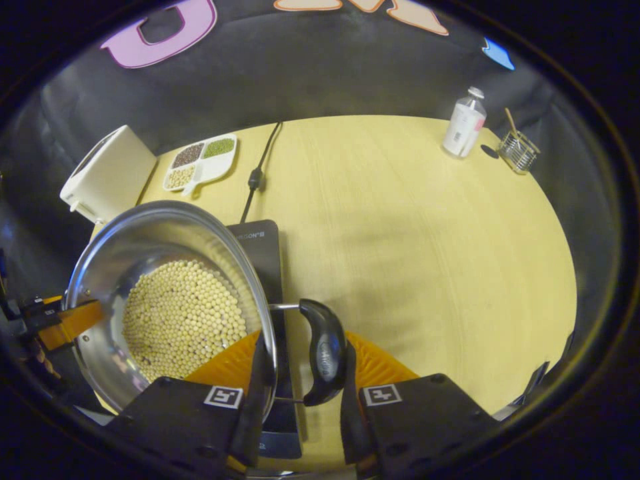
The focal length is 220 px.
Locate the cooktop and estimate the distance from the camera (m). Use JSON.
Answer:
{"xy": [263, 254], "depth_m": 0.209}

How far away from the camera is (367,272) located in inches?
9.99

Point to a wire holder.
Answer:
(517, 151)

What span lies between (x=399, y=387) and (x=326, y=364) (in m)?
0.049

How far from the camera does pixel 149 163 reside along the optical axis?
33.7cm

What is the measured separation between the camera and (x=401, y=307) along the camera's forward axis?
231 millimetres

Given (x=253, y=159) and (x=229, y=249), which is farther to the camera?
(x=253, y=159)

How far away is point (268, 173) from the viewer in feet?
1.115

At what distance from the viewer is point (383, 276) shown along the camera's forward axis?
250 millimetres

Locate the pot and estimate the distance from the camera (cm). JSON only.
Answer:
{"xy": [151, 233], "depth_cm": 17.1}

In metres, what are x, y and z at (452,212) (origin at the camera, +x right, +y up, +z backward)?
(0.210, 0.050, -0.290)

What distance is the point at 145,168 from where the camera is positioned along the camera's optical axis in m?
0.326

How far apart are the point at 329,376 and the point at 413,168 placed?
1.208ft

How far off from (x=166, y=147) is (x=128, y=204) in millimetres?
194

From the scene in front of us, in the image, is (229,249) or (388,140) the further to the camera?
(388,140)

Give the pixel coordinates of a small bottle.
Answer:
(464, 123)

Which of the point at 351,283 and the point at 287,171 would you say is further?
the point at 287,171

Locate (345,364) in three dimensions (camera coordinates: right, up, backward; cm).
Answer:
(1.6, -7.8, -10.0)

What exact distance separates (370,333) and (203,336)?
0.179m

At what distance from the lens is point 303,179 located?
1.080 feet

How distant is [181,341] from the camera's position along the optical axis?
6.28 inches
